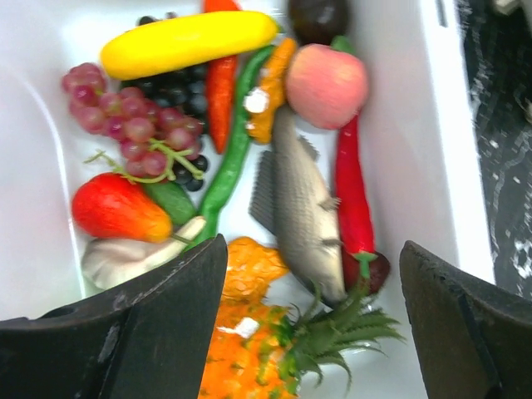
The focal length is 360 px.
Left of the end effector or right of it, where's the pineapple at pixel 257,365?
left
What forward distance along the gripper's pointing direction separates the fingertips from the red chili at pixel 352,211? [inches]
4.9 in
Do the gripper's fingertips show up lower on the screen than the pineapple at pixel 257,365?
no
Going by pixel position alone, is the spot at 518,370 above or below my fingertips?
below
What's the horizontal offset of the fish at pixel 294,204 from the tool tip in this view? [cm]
1.8 cm to the left
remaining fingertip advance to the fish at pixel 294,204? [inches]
5.0 in
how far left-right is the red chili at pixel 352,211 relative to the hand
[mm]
34 mm to the right
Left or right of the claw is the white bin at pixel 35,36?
left
